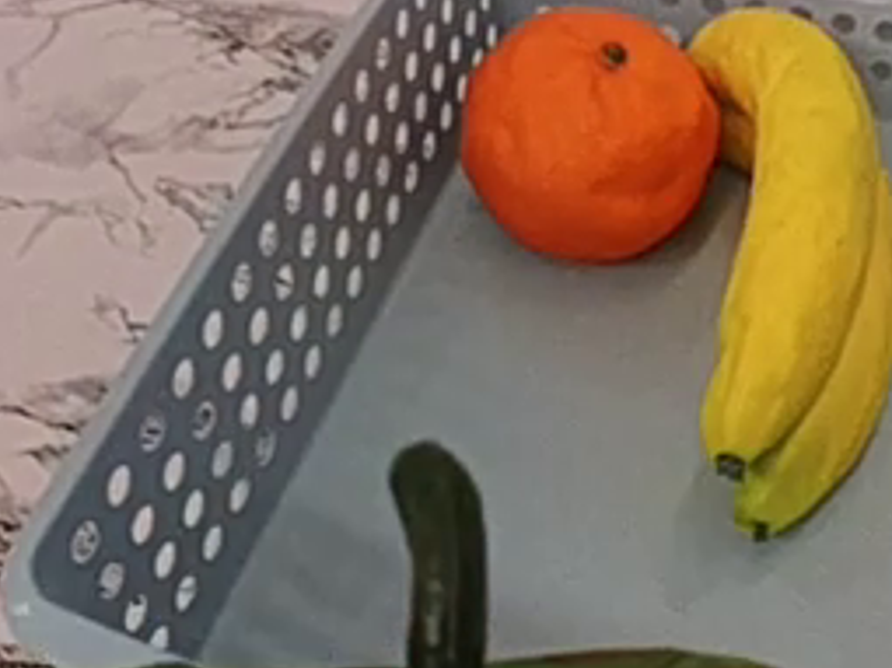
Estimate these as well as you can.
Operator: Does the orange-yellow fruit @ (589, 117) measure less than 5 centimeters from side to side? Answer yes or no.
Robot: No
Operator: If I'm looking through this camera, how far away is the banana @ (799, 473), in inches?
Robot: 10.9
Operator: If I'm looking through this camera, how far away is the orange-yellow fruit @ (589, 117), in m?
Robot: 0.316
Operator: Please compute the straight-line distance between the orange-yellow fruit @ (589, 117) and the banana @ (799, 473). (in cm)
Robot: 10.8
